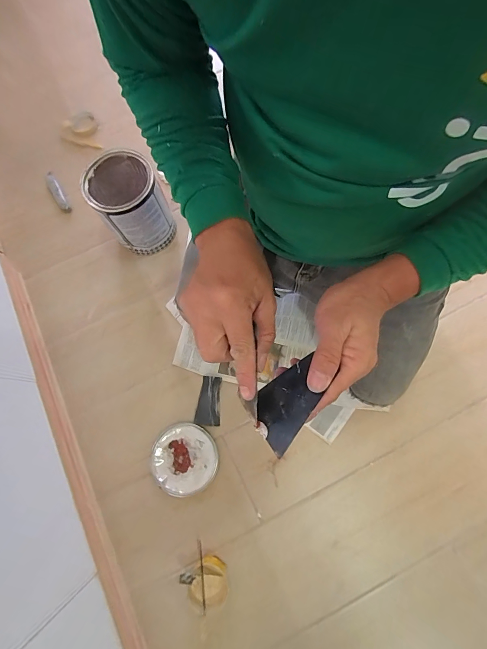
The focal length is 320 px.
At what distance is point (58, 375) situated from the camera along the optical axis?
2.557 ft

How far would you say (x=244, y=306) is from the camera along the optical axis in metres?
0.28

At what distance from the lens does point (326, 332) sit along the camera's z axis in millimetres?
299

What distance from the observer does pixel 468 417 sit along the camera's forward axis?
2.367ft

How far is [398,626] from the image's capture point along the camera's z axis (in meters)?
0.64

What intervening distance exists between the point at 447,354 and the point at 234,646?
75.1 centimetres

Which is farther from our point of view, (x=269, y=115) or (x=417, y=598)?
(x=417, y=598)

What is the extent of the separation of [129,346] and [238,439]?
1.162 ft

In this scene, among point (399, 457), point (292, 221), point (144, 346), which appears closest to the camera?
point (292, 221)

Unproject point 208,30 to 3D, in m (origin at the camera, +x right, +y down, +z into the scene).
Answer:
(-0.026, -0.219, 0.241)

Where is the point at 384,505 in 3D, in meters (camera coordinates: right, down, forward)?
(0.301, 0.385, 0.689)

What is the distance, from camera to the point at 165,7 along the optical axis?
24.7cm

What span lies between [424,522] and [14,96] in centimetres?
188.9

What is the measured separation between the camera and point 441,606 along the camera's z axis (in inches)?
25.22

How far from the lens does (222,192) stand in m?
0.32

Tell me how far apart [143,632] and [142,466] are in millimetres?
299

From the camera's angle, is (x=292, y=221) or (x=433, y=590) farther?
(x=433, y=590)

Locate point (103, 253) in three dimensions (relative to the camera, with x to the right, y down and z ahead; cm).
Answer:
(-38.5, -19.5, 88.8)

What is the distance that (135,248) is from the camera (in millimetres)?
846

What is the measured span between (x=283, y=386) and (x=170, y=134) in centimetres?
28.2

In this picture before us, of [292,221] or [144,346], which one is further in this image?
[144,346]

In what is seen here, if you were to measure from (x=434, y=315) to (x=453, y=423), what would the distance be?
0.32m

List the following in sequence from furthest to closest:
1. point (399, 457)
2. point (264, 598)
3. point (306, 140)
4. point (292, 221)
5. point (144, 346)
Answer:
point (144, 346) → point (399, 457) → point (264, 598) → point (292, 221) → point (306, 140)
